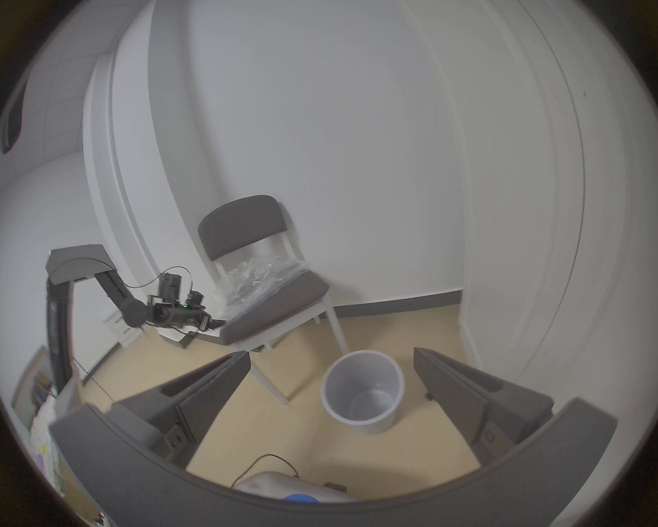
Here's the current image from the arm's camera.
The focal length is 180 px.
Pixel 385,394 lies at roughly 55 cm from the camera.
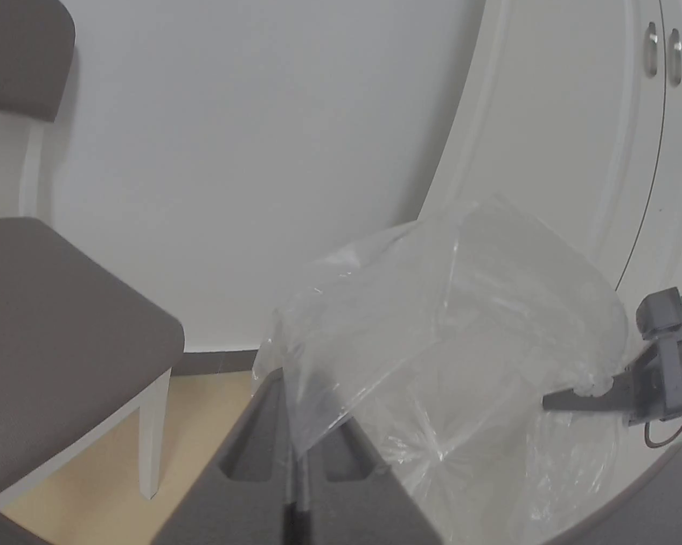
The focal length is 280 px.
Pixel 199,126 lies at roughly 43 cm from the camera.
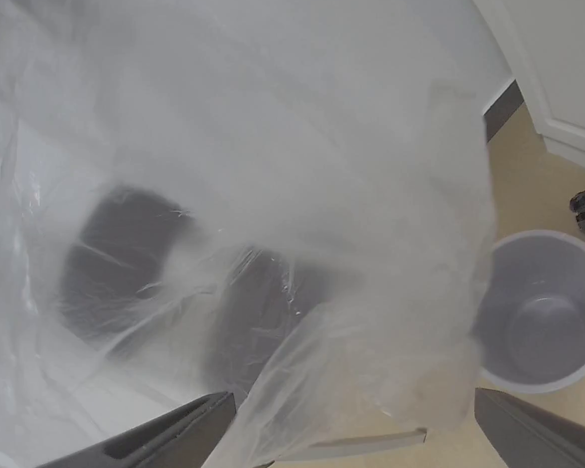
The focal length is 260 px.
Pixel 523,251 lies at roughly 30 cm from the camera.
